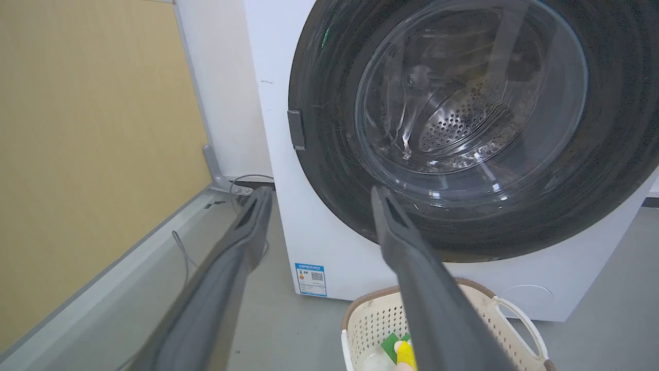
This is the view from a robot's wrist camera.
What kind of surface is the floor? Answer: A plain grey floor
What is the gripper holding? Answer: The gripper isn't holding anything; its jaws are open and empty.
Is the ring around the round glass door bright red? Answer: No, the ring around the glass door is black.
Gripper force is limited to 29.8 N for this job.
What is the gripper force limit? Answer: The gripper force limit is 29.8 N.
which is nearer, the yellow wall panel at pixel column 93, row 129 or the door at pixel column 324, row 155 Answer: the door
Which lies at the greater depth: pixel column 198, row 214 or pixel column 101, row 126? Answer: pixel column 198, row 214
